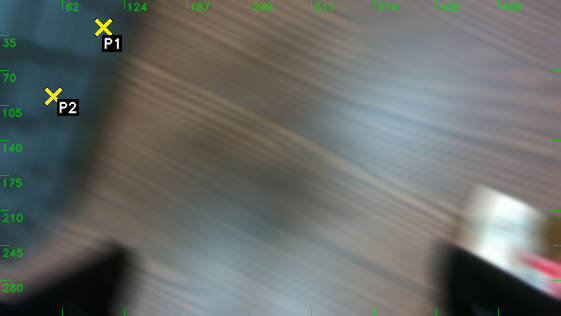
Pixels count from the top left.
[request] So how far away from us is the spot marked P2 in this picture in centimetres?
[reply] 16.2 cm
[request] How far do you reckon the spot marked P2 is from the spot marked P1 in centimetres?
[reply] 5.3 cm
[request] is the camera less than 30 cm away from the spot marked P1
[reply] yes
